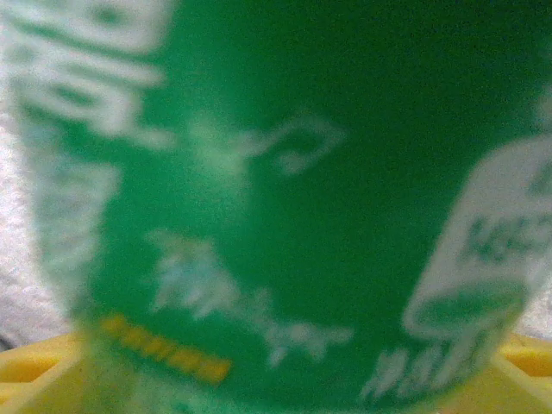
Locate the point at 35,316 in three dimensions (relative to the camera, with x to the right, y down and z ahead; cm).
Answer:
(-8.7, 3.9, 12.0)

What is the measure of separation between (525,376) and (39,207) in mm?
124

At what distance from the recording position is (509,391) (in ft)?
0.20

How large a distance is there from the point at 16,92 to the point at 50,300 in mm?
70

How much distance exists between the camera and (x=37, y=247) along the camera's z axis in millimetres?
105

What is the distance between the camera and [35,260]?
4.22 inches

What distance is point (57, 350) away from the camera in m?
0.07

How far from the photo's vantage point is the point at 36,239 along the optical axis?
0.338 feet

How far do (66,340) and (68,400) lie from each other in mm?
18

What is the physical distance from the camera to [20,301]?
118 millimetres

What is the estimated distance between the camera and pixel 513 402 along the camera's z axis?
0.06 m

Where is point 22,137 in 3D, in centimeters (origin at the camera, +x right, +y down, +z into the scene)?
(-6.7, -1.8, 8.8)

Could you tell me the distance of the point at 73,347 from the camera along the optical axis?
76 mm

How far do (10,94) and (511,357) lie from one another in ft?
0.43
